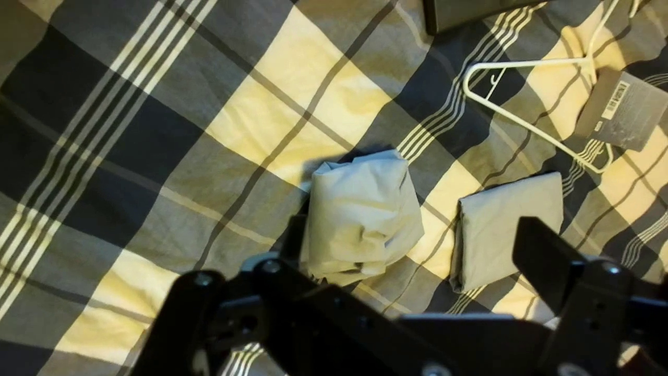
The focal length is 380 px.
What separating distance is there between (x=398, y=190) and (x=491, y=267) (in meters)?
0.29

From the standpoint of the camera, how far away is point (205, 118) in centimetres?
38.8

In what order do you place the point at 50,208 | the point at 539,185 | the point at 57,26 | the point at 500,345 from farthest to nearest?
the point at 539,185, the point at 50,208, the point at 57,26, the point at 500,345

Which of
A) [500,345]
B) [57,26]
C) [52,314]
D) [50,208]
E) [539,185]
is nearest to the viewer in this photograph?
[500,345]

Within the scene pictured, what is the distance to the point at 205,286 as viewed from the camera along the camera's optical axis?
104 mm

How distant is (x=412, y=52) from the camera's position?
0.45 metres

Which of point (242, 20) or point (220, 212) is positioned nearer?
point (242, 20)

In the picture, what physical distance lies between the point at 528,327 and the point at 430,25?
1.388 feet

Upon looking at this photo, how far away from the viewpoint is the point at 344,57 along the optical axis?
1.379 ft

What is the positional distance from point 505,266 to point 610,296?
62.4 centimetres

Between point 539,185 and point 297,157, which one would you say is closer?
point 297,157

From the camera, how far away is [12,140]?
0.34 metres

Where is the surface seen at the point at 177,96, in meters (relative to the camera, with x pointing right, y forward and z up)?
(-0.154, 0.371, 0.090)

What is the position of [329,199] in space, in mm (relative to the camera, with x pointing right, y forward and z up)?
(-9, 447, -12)

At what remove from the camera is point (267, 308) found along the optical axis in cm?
11.4

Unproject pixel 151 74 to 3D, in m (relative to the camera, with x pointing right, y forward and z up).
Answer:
(-0.172, 0.356, 0.107)

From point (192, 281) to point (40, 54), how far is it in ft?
1.08

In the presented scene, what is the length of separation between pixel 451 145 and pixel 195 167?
0.34 meters

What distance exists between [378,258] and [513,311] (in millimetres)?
423

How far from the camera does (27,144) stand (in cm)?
34.0

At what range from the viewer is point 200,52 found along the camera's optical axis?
1.192 ft

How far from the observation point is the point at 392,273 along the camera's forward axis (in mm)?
586

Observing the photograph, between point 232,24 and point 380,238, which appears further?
point 380,238
